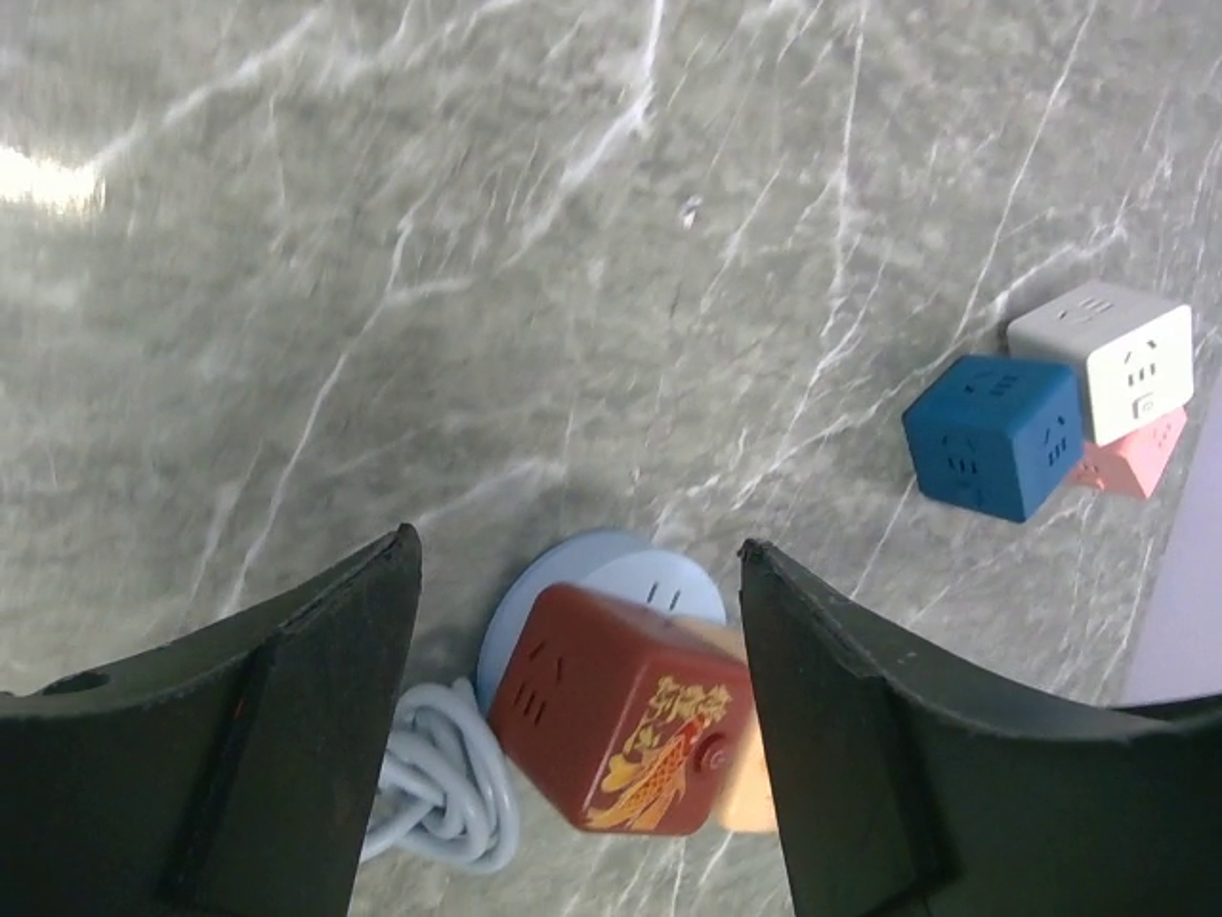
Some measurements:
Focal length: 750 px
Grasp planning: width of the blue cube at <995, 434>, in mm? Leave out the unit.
89
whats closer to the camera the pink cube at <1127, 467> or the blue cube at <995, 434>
blue cube
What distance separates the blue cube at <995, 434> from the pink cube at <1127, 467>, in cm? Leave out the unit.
14.2
